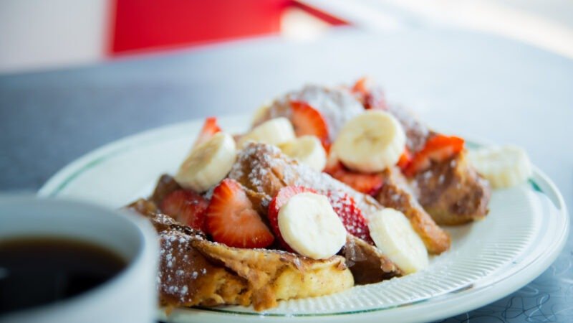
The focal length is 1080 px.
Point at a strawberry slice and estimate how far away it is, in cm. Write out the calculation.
Location: (236, 218)
Edge pixels: (214, 189), (257, 247)
Span in the image = sqrt((257 - 214)**2 + (247 - 189)**2) = 72 px
True span ~ 3.0 cm
Depth = focal length * true span / span in the image = 1080 * 3.0 / 72 = 45.0 cm
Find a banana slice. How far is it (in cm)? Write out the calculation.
Location: (370, 141)
Edge pixels: (336, 153), (403, 130)
Span in the image = sqrt((403 - 336)**2 + (153 - 130)**2) = 71 px
True span ~ 3.5 cm
Depth = focal length * true span / span in the image = 1080 * 3.5 / 71 = 53.2 cm
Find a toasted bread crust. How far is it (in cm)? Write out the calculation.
Location: (236, 270)
Edge pixels: (160, 258), (352, 286)
Span in the image = sqrt((352 - 160)**2 + (286 - 258)**2) = 194 px
True span ~ 7.6 cm
Depth = focal length * true span / span in the image = 1080 * 7.6 / 194 = 42.3 cm
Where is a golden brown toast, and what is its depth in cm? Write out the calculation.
Location: (416, 141)
Edge pixels: (304, 87), (483, 217)
Span in the image = sqrt((483 - 304)**2 + (217 - 87)**2) = 221 px
True span ~ 11.0 cm
Depth = focal length * true span / span in the image = 1080 * 11.0 / 221 = 53.8 cm
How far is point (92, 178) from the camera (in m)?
0.539
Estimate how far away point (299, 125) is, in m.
0.560
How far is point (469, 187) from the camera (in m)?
0.529
